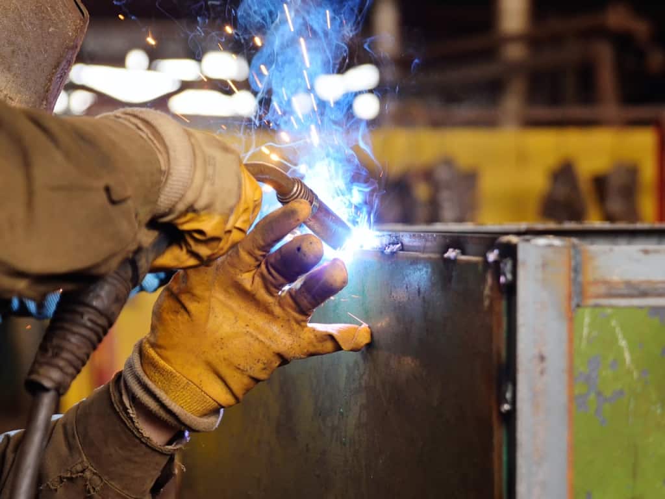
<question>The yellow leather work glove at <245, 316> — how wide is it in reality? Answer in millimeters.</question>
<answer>110 millimetres.</answer>
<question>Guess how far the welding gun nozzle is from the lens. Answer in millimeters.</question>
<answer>962 millimetres.</answer>
